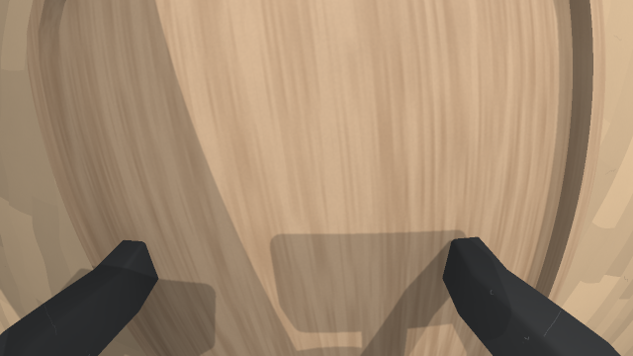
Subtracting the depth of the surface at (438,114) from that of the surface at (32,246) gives 2.5 cm.
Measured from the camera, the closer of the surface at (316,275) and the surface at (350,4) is the surface at (350,4).
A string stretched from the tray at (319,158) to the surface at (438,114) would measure 3.2 cm.
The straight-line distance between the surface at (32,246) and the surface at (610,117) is 23.8 cm.
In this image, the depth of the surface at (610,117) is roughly 7.2 cm.
